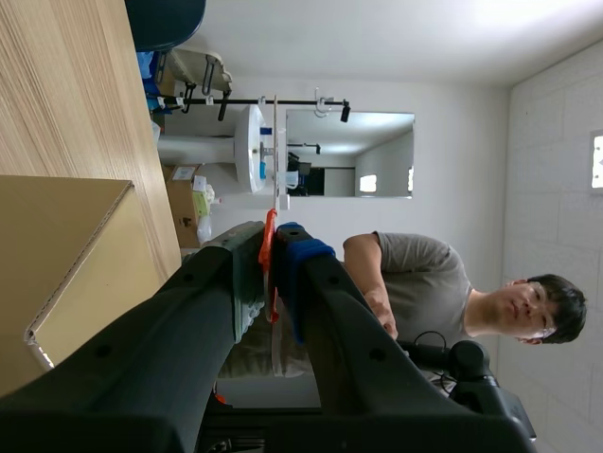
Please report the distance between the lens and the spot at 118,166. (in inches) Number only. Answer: 15.8
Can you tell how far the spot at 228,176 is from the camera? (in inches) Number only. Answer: 93.7
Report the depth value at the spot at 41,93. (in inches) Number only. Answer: 10.7
